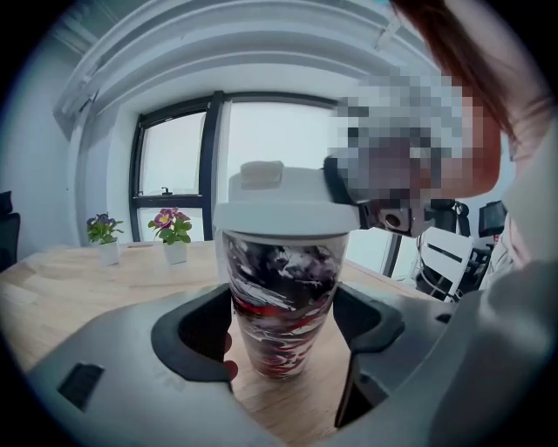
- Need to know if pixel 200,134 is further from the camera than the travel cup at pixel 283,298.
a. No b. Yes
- b.
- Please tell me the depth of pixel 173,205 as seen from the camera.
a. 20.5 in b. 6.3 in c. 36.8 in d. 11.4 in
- c.
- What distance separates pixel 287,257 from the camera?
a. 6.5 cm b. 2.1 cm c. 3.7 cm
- a.
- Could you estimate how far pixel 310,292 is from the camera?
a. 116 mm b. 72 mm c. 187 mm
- b.
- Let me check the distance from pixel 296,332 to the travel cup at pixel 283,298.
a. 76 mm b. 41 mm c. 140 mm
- b.
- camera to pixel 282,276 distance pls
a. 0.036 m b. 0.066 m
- b.
